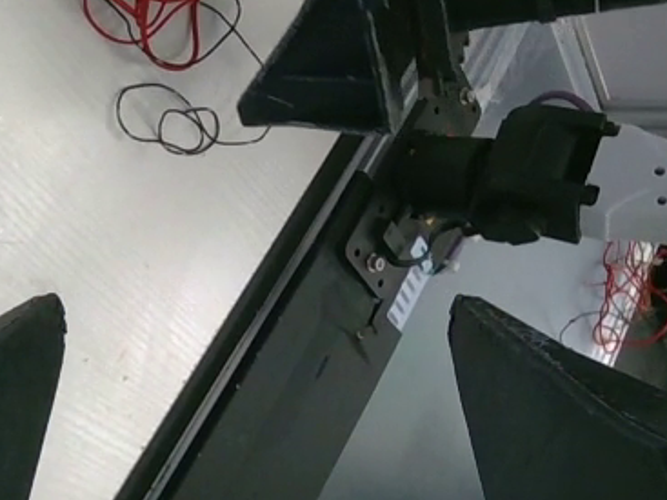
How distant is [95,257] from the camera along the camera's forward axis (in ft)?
1.201

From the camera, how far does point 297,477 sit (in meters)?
0.514

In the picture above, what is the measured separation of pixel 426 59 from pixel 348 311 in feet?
0.882

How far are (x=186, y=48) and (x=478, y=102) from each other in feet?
1.035

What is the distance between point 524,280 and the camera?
29.38 inches

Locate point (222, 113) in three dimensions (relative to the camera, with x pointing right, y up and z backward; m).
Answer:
(-0.066, 0.081, -0.419)

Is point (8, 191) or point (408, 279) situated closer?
point (8, 191)

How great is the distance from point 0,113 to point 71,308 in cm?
10.5

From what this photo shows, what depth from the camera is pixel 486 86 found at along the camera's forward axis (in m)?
0.633

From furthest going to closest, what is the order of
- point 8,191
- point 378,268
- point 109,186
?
point 378,268 → point 109,186 → point 8,191

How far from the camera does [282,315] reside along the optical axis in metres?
0.481

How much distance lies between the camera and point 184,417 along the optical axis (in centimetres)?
43.2

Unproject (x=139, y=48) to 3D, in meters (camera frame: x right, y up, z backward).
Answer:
(-0.103, 0.107, -0.367)

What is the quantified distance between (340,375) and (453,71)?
0.962 ft

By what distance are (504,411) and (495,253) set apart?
587mm

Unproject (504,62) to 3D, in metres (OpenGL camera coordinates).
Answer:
(0.153, 0.169, -0.653)

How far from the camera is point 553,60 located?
2.389 feet

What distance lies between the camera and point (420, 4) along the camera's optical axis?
278 millimetres

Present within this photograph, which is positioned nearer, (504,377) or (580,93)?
(504,377)

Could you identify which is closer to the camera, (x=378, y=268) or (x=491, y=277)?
(x=378, y=268)

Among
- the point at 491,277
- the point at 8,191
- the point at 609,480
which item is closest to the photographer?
the point at 609,480

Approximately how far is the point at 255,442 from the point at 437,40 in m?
0.299

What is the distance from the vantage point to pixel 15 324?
0.118m
